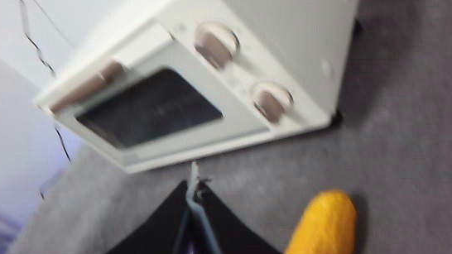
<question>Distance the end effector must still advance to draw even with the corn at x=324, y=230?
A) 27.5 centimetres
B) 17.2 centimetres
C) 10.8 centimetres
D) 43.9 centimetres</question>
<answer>C) 10.8 centimetres</answer>
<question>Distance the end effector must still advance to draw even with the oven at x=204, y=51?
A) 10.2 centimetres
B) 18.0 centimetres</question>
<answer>B) 18.0 centimetres</answer>
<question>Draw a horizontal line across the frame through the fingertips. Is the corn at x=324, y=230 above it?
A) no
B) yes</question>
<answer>A) no</answer>
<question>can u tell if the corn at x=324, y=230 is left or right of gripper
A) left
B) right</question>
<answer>B) right</answer>
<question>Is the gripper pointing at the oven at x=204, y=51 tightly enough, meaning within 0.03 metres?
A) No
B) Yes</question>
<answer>B) Yes</answer>
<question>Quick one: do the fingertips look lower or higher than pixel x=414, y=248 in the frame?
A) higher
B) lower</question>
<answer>A) higher</answer>
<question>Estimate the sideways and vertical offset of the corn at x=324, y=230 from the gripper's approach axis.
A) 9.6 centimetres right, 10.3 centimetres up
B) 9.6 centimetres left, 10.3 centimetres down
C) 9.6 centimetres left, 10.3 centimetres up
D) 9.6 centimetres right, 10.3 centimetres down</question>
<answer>D) 9.6 centimetres right, 10.3 centimetres down</answer>
